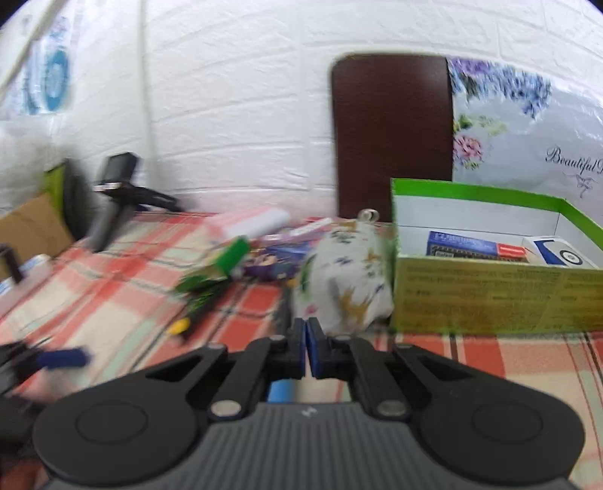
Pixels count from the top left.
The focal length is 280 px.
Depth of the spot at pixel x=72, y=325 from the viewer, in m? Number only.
0.220
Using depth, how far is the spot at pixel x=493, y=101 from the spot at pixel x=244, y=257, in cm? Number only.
37.5
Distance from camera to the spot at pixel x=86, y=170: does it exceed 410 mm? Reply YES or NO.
YES.
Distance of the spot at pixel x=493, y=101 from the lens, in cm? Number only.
26.7
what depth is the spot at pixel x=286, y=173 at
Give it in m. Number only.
0.434
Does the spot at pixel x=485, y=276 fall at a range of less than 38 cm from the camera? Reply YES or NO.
YES.
